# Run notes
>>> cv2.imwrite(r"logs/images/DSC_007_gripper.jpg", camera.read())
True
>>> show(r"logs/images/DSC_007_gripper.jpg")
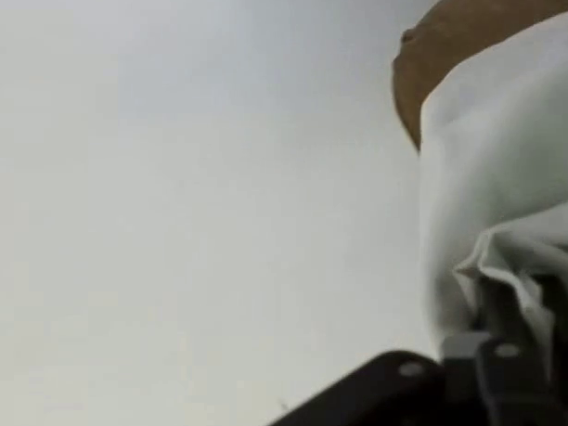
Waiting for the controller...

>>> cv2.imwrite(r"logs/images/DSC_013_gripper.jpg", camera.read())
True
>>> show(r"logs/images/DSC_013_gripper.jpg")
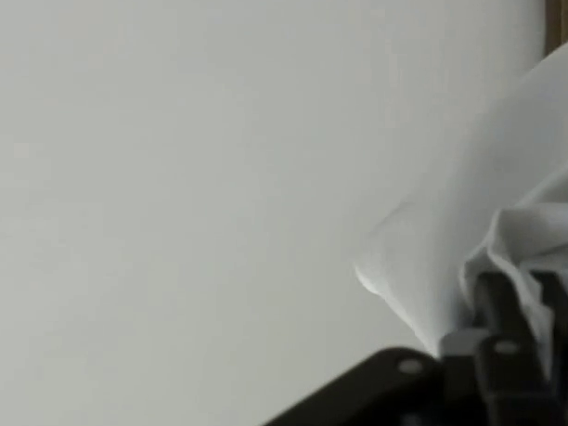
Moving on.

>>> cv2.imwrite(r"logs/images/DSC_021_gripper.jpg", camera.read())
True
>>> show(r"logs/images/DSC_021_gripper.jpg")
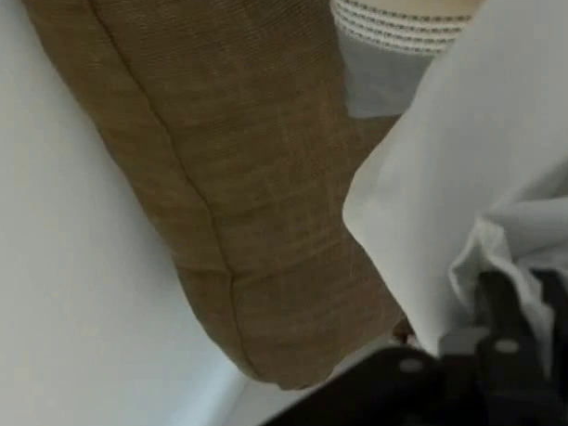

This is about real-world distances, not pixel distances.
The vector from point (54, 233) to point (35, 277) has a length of 49 mm.
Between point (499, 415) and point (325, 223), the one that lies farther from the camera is point (325, 223).
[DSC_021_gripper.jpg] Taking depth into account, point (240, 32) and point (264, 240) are 237 mm apart.
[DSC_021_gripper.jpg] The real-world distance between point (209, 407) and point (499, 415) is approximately 1035 mm.
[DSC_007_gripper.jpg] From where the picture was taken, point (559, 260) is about 156 mm away.
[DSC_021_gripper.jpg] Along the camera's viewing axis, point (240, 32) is 576 mm out.
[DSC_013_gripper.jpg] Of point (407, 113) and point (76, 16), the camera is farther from point (407, 113).
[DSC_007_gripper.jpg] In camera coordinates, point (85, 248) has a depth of 848 mm.
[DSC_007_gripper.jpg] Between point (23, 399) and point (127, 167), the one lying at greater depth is point (127, 167).
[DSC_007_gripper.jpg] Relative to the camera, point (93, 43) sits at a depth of 1003 mm.
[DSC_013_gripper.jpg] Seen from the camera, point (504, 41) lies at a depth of 821 mm.
